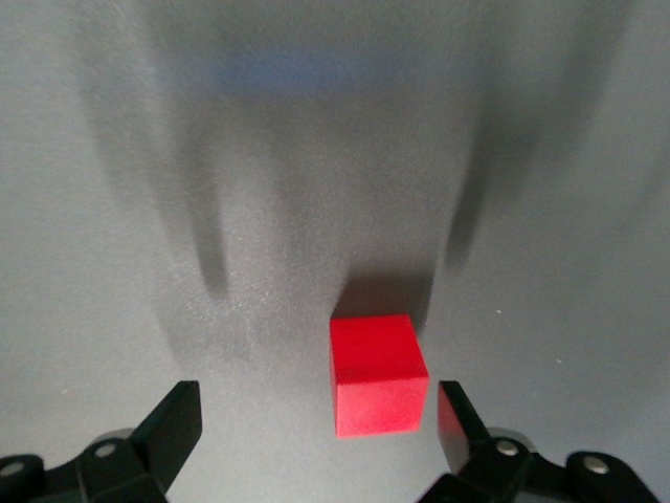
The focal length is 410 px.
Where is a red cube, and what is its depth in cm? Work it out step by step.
Location: (378, 367)
Edge pixels: (374, 316), (384, 433)
Size in pixels = sqrt((384 - 374)**2 + (433 - 316)**2) = 117 px
Real size ~ 4.7 cm
Distance = focal length * real size / size in pixels = 410 * 4.7 / 117 = 16.5 cm
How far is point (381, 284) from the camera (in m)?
0.17
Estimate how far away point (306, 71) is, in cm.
12.0
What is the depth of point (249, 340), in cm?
17.9
